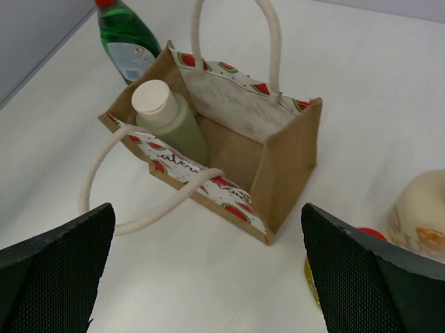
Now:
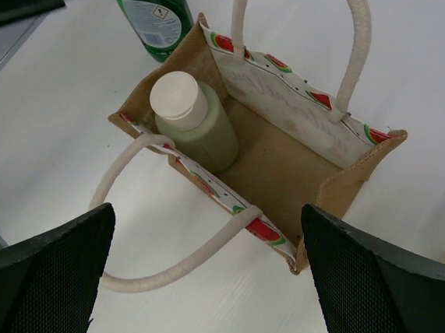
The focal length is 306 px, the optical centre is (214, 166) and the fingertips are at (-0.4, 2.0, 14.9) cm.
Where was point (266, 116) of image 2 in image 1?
[230, 125]
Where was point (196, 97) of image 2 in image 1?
[167, 95]
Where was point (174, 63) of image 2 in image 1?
[150, 75]
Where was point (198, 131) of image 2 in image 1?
[171, 126]
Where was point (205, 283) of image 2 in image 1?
[187, 272]
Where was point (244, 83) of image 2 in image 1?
[208, 96]
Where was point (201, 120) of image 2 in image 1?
[173, 117]
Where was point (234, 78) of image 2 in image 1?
[199, 92]
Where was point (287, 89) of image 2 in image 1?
[238, 89]
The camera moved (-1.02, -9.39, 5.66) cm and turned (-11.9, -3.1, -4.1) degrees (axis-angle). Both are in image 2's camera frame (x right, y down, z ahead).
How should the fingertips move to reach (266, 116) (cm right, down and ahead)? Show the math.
In image 1: (230, 125)
Lens distortion: small
With the camera's turn undone = (230, 125) rotated by (11.9, 3.1, 4.1) degrees = (253, 59)
Disparity in y = 59 - 116 = -57 px
Pixels from centre = 59 - 166 = -107 px
Depth = (focal length * move down - pixels from centre * move ahead) / disparity = (306 * (-9.39) - (-107) * 5.66) / (-57) = (-2873.34 - (-605.62)) / (-57) = -2267.72 / (-57) = 39.8 cm
Right of the camera = (x - centre x) * depth / focal length = (266 - 214) * 39.8 / 306 = 6.8 cm
Down from the camera = (y - centre y) * depth / focal length = (116 - 166) * 39.8 / 306 = -6.5 cm
Offset = (right, down, depth) - fingertips = (6.8, -6.5, 39.8) - (-0.4, 2.0, 14.9) = (7.2, -8.5, 24.9) cm
Between the fingers? no
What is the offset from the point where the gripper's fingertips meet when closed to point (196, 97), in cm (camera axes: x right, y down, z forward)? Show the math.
In image 1: (167, 95)
Lens distortion: small
With the camera's turn undone = (167, 95) rotated by (11.9, 3.1, 4.1) degrees = (189, 21)
Disparity in y = 21 - 97 = -76 px
Pixels from centre = 21 - 166 = -145 px
Depth = (focal length * move down - pixels from centre * move ahead) / disparity = (306 * (-9.39) - (-145) * 5.66) / (-76) = (-2873.34 - (-820.7)) / (-76) = -2052.64 / (-76) = 27.0 cm
Right of the camera = (x - centre x) * depth / focal length = (196 - 214) * 27.0 / 306 = -1.6 cm
Down from the camera = (y - centre y) * depth / focal length = (97 - 166) * 27.0 / 306 = -6.1 cm
Offset = (right, down, depth) - fingertips = (-1.6, -6.1, 27.0) - (-0.4, 2.0, 14.9) = (-1.2, -8.1, 12.1) cm
Between the fingers? no
